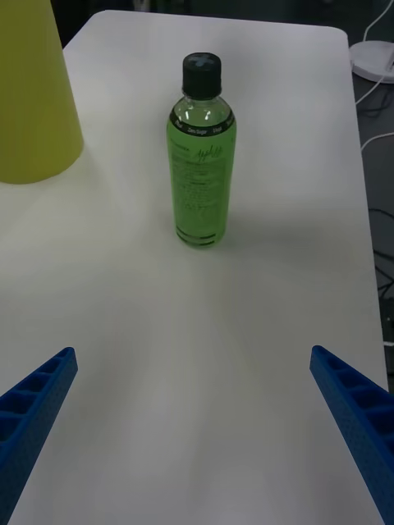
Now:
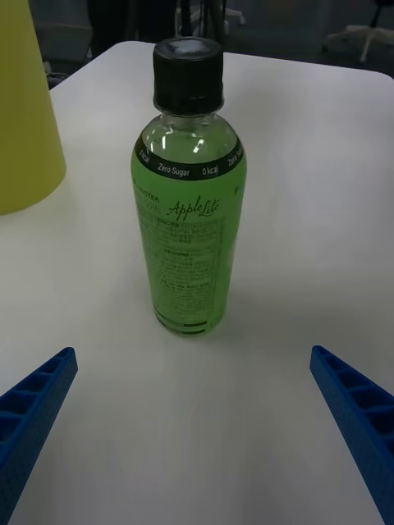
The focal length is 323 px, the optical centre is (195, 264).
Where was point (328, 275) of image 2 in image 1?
[296, 198]
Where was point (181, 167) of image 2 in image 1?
[202, 129]
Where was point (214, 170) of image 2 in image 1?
[219, 129]
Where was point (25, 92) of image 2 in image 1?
[57, 79]
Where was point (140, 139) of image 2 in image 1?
[173, 112]
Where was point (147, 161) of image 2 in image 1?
[180, 127]
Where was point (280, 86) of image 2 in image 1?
[249, 47]
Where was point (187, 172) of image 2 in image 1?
[205, 132]
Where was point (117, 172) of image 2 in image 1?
[126, 137]
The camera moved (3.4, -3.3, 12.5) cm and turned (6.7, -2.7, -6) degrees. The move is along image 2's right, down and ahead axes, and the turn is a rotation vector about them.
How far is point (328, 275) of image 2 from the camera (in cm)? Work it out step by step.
In image 1: (296, 198)
Lens distortion: small
Corrected for the turn = (296, 198) rotated by (-6.7, 2.7, 6) degrees = (316, 247)
Parallax in y = 247 - 275 = -28 px
Pixels from centre = 247 - 264 = -17 px
Depth = (focal length · move down - pixels from centre · move ahead) / parallax = (323 · (-3.3) - (-17) · 12.5) / (-28) = (-1065.9 - (-212.5)) / (-28) = -853.4 / (-28) = 30.5 cm
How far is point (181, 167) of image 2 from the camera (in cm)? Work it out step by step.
In image 1: (202, 129)
Lens distortion: small
Corrected for the turn = (202, 129) rotated by (-6.7, 2.7, 6) degrees = (228, 173)
Parallax in x = 228 - 181 = 47 px
Pixels from centre = 228 - 195 = 33 px
Depth = (focal length · move right - pixels from centre · move ahead) / parallax = (323 · 3.4 - 33 · 12.5) / 47 = (1098.2 - 412.5) / 47 = 685.7 / 47 = 14.6 cm
